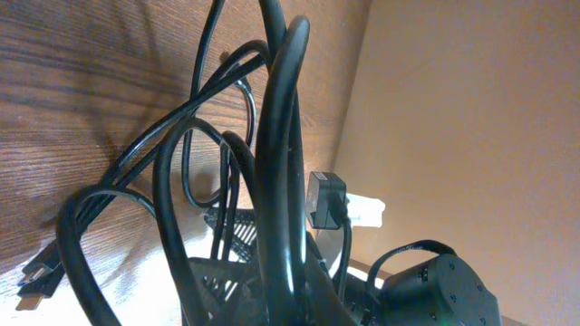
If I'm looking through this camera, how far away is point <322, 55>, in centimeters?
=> 51.9 cm or so.
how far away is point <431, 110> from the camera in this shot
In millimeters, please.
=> Roughly 810 mm from the viewpoint.
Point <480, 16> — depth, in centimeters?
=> Its depth is about 75.6 cm.
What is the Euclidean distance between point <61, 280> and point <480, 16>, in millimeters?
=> Around 969 mm.
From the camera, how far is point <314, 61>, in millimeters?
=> Its depth is about 493 mm.
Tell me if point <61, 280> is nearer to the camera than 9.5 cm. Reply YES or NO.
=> NO
